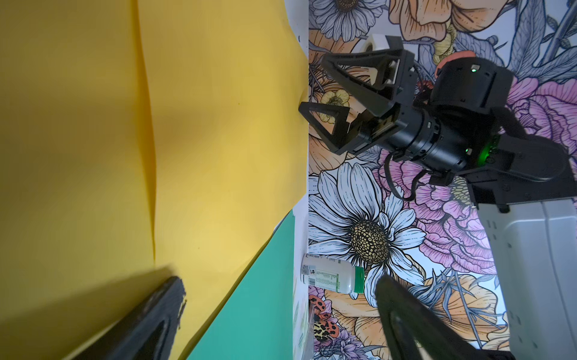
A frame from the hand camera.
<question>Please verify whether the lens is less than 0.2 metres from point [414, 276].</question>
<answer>no</answer>
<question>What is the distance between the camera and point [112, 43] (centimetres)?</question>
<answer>About 6.5 centimetres.</answer>
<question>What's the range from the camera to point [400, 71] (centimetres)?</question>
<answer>The camera is 19.9 centimetres from point [400, 71].</answer>
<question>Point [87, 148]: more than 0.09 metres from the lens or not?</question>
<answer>no</answer>
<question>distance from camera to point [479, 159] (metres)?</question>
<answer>Its depth is about 0.234 metres.</answer>
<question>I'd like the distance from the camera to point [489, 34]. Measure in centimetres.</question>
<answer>Around 30.1 centimetres.</answer>
